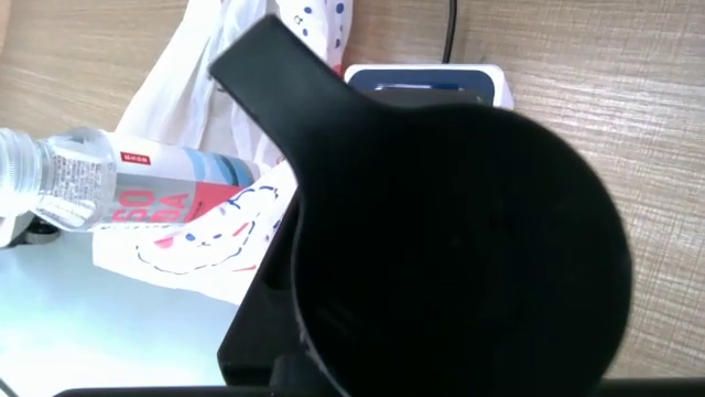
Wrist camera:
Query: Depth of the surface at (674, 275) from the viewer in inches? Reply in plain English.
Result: Approximately 7.7 inches.
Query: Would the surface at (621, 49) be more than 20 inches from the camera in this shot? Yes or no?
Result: no
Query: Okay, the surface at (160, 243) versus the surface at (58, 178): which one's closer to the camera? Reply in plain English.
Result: The surface at (58, 178) is closer.
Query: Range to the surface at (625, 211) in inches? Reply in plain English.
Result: Looks like 8.1 inches.
